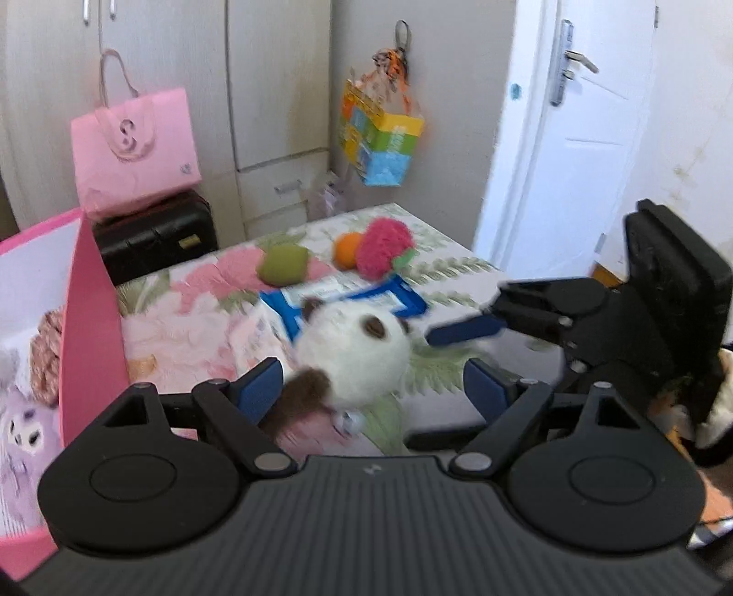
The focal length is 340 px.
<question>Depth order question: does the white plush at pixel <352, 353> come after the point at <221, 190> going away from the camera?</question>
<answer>no</answer>
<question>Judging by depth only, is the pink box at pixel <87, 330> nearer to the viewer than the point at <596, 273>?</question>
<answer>yes</answer>
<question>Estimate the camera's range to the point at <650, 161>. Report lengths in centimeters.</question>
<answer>98.1 cm</answer>
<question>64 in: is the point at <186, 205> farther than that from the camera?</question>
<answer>no</answer>
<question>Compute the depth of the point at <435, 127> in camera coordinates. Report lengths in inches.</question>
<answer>28.6 in</answer>
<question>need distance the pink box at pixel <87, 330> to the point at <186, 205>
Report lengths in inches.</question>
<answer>26.2 in</answer>
